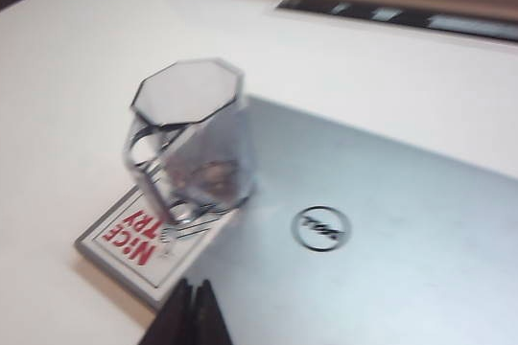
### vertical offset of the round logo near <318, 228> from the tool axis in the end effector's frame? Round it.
down: 6 inches

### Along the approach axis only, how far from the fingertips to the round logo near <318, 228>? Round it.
7 inches

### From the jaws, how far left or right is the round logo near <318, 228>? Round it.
right: 3 inches

